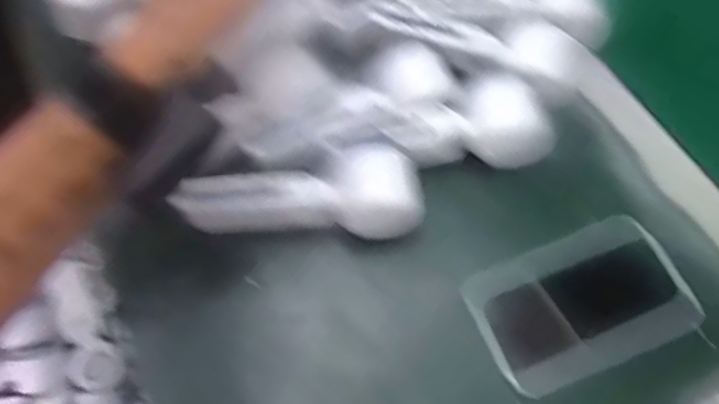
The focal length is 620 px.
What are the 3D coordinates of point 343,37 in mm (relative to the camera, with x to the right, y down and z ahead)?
(-12, -131, 488)

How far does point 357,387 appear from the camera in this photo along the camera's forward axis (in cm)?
42.7

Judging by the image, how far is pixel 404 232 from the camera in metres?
0.457

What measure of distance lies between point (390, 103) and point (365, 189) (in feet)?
0.237

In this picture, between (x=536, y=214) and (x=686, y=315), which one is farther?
(x=536, y=214)

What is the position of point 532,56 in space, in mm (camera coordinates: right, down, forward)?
(138, -115, 481)

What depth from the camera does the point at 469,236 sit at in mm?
473

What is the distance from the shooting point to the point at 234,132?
1.510 feet

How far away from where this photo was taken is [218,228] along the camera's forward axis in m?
0.453

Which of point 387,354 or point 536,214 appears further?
point 536,214

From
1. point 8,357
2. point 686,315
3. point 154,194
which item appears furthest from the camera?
point 8,357

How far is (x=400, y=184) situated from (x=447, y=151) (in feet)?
0.161

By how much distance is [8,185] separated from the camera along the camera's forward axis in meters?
0.339

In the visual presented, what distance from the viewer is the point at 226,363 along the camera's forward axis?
44.3cm

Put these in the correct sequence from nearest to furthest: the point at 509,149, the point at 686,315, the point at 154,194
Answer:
the point at 154,194 < the point at 686,315 < the point at 509,149

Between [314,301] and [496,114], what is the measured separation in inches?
7.64

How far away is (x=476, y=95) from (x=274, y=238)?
18.6 centimetres

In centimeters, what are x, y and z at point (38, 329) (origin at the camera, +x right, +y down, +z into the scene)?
(-36.7, 14.4, 74.6)

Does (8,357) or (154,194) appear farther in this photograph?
(8,357)

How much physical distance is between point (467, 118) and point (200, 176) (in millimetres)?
201

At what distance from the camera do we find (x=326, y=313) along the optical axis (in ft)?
1.466

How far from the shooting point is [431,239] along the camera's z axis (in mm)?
464

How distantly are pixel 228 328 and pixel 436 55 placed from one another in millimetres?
255
